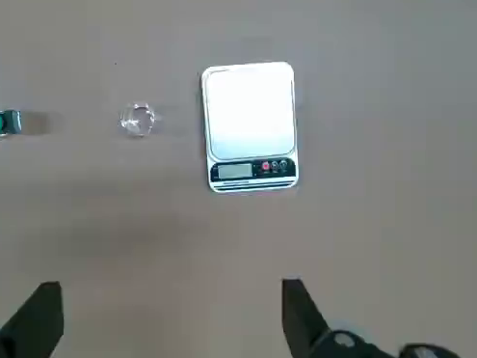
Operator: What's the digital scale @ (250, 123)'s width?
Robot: Approximately 0.147 metres.
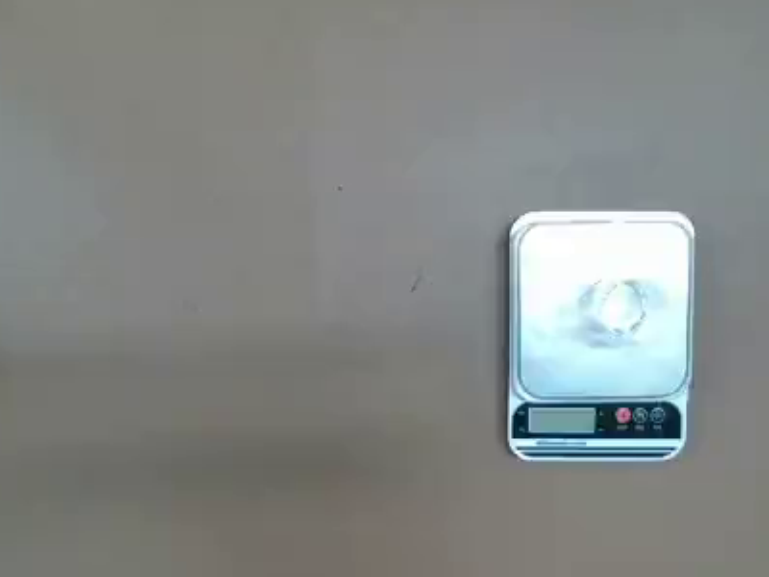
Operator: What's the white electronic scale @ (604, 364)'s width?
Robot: Approximately 0.146 metres.
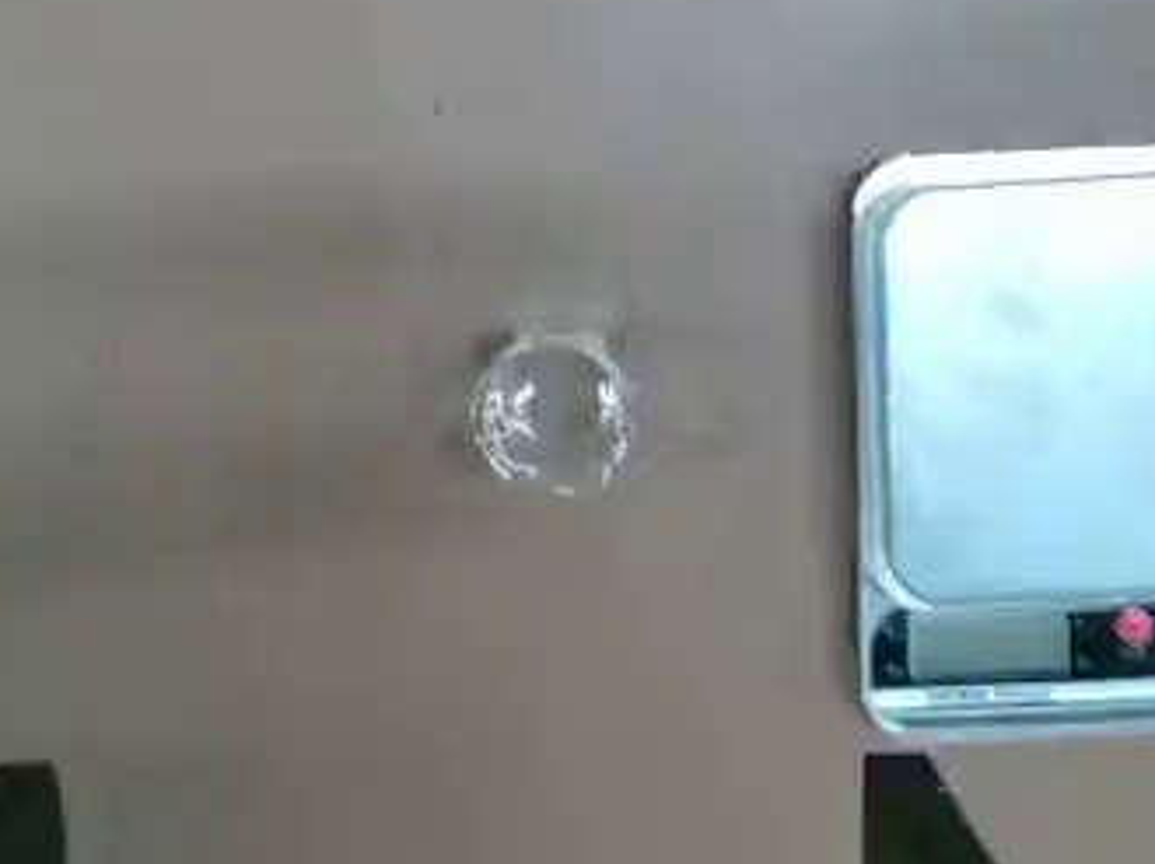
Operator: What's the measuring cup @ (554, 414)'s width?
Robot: Approximately 0.057 metres.
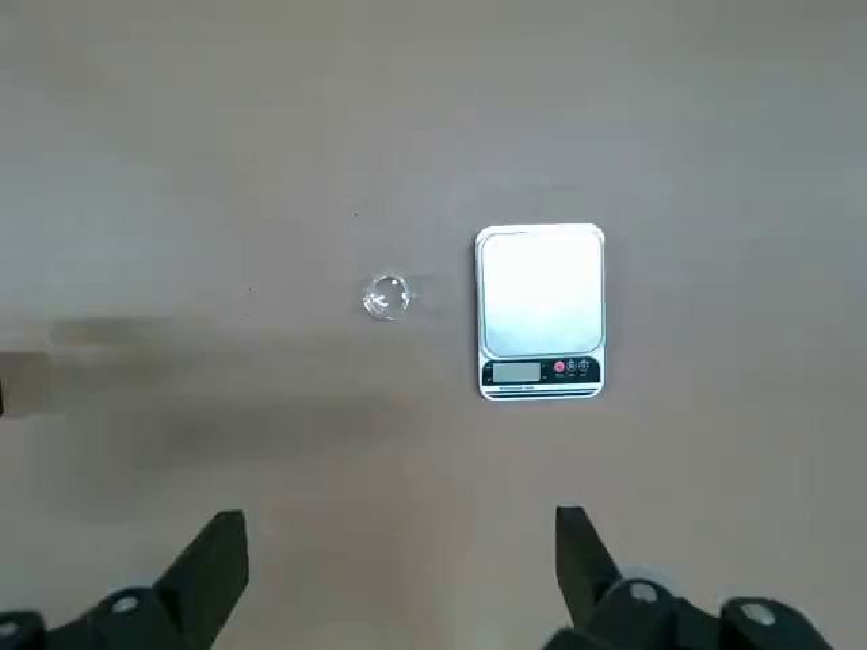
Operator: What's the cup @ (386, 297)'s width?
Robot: Approximately 0.058 metres.
